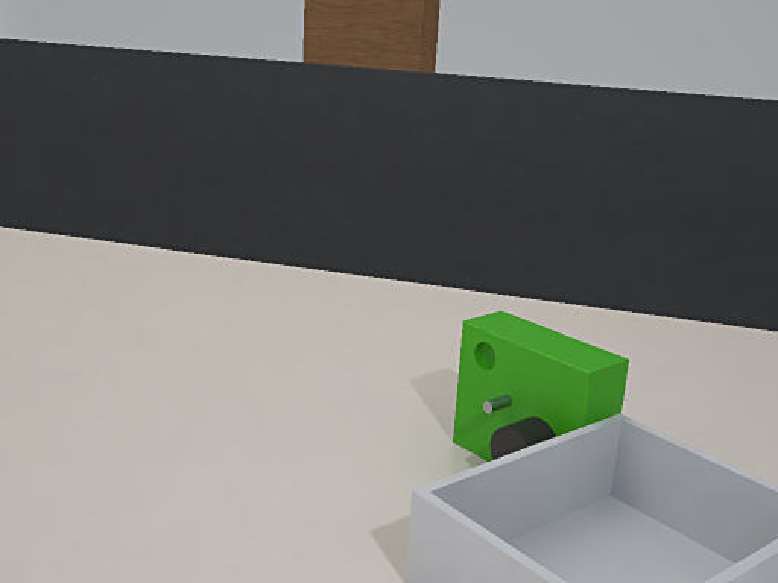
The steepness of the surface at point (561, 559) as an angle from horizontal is 0°.
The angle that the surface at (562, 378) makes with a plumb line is 0°.
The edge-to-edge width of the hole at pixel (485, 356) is 0.5 inches.
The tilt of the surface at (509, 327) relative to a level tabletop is 0°.
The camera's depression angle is 18°.
